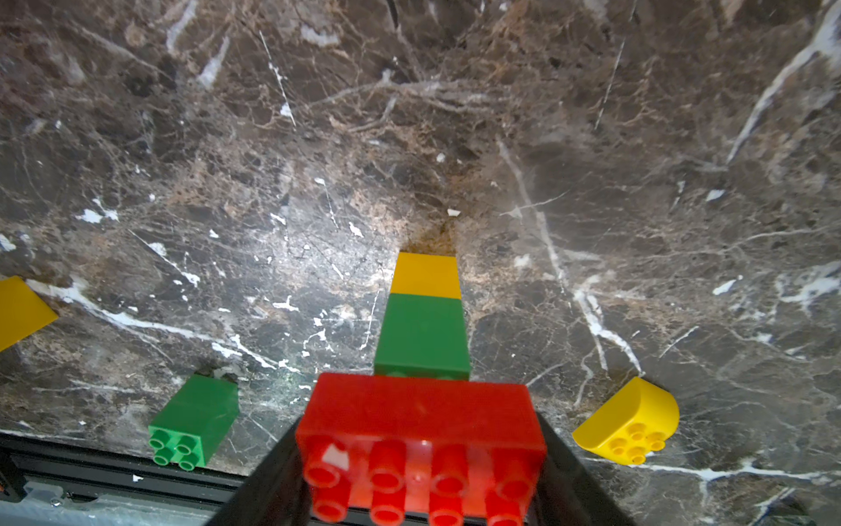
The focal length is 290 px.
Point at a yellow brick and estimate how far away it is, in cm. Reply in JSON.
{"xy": [425, 275], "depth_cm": 14.1}
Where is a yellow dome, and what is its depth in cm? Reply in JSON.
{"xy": [630, 426], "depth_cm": 18.6}
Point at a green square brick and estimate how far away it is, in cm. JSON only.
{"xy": [194, 418], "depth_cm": 18.7}
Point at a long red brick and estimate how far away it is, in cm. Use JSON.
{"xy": [421, 423], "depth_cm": 7.6}
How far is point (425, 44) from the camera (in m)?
0.122
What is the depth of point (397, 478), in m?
0.072
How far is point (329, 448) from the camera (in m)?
0.073
